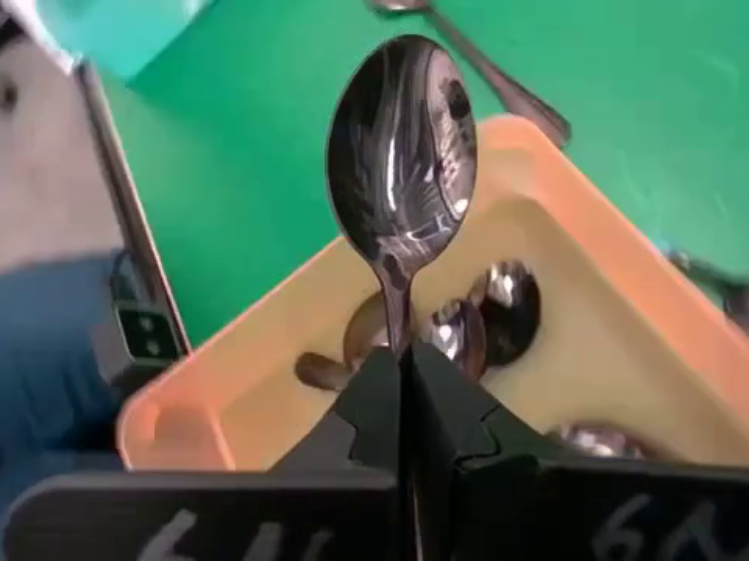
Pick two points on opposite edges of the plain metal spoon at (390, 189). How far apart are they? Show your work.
Actual size ≈ 3.0 cm
Opposite edges: (328, 189), (473, 189)
Size in the image = 473 − 328 = 145 px
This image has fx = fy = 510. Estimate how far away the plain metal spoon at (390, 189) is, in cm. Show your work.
Distance from the camera = focal length × actual size / size in the image = 510 × 3.0 / 145 = 10.6 cm
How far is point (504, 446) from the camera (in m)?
0.064
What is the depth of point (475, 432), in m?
0.068
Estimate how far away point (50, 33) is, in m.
0.384
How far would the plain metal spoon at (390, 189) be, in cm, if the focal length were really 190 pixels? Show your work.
Distance from the camera = focal length × actual size / size in the image = 190 × 3.0 / 145 = 3.9 cm
